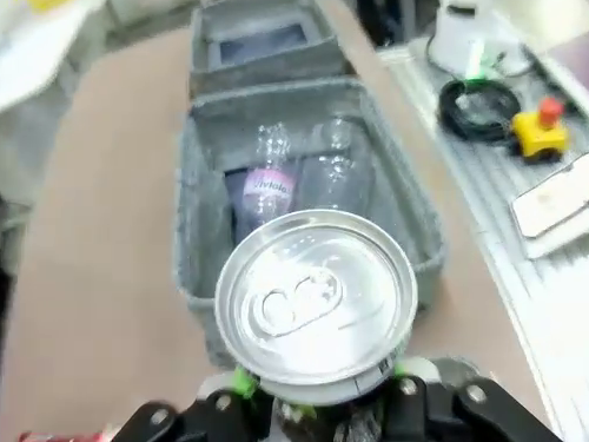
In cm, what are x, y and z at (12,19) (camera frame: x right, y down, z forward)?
(-136.2, -97.9, 158.4)

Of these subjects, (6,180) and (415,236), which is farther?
(6,180)

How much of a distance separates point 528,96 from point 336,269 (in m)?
0.799

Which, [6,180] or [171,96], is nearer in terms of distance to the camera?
[171,96]

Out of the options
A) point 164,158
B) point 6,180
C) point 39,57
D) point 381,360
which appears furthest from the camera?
point 6,180

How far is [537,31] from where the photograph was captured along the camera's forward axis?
0.743 m

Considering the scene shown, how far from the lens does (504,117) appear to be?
69.0 centimetres

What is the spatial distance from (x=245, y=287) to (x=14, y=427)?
46.5cm

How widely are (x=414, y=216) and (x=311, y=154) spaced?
184 mm

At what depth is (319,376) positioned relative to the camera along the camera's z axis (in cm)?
9.6

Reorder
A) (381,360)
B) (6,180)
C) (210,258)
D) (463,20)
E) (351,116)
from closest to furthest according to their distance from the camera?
(381,360), (210,258), (351,116), (463,20), (6,180)

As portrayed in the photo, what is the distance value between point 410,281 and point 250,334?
0.143ft

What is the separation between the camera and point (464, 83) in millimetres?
738

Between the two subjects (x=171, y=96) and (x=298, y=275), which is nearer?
(x=298, y=275)

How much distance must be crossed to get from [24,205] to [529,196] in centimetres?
230.3

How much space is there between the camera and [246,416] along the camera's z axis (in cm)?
10.5

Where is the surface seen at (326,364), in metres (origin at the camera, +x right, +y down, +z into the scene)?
(0.008, 0.034, 0.098)

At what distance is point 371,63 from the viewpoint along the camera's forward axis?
0.655 meters

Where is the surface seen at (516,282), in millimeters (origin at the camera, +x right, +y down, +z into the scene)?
(302, 82, 525)

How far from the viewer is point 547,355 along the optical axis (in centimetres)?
45.5

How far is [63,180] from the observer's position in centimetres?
62.4

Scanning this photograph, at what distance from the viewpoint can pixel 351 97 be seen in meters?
0.504
